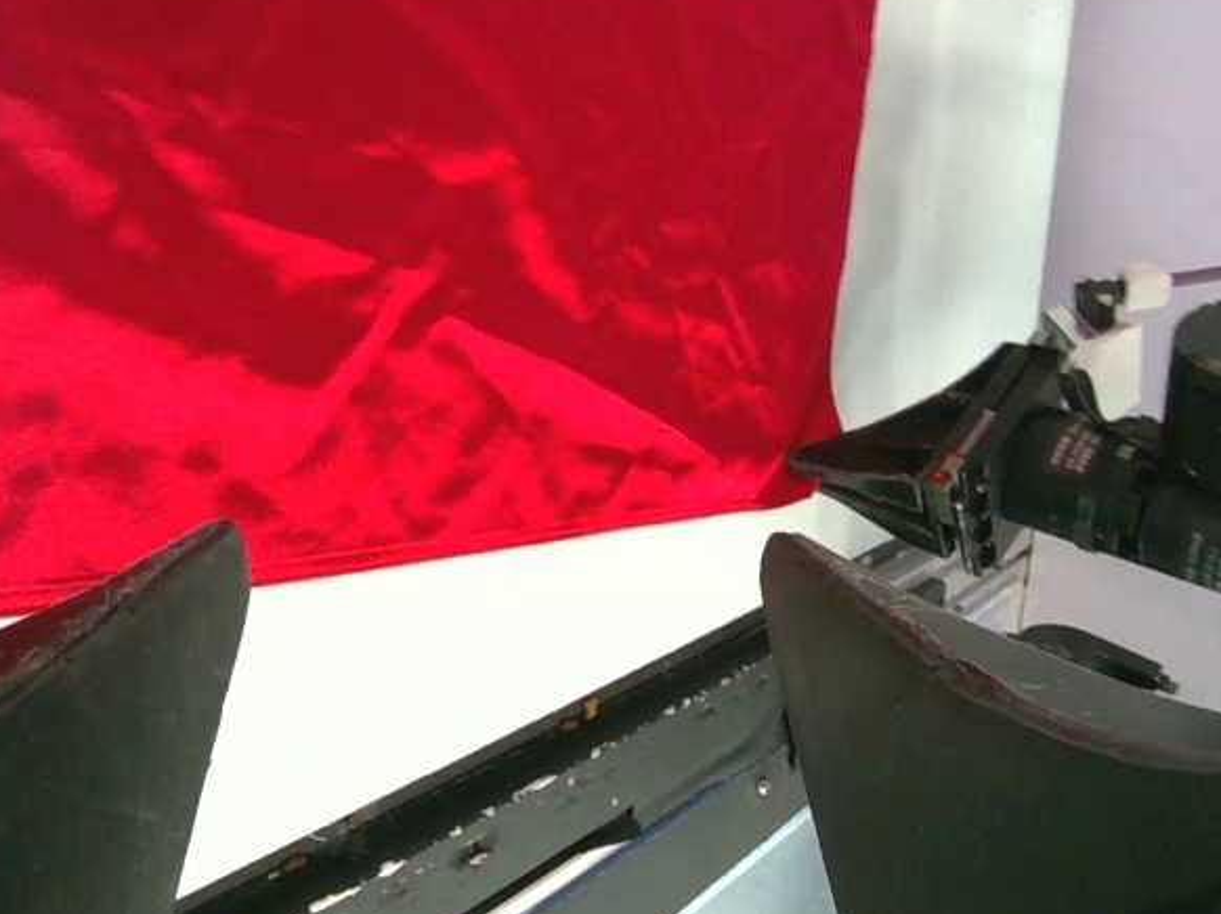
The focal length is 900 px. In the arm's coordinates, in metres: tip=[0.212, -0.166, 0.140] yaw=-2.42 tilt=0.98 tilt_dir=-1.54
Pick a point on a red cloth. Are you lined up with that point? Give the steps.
Red cloth: at (315, 240)
Spot straight below the gripper: (163, 444)
Error right in the image ≈ 0.049 m
Error up in the image ≈ 0.056 m
Image right, in the arm's axes = (cos(yaw), sin(yaw)) = (cos(-2.42), sin(-2.42)) = (-0.751, -0.661)
Image up, in the arm's axes = (-sin(yaw), cos(yaw)) = (0.661, -0.751)
Move = error right × image right + error up × image up = 0.049 × (-0.751, -0.661) + 0.056 × (0.661, -0.751) = (0.000, -0.074) m
Target = tip + move = (0.212, -0.166) + (0.000, -0.074) = (0.212, -0.240) m
Length of the move = √(0.000² + (-0.074)²) = 0.074 m
Lined up (within 0.02 m)? 0.074 ≥ 0.02, so no
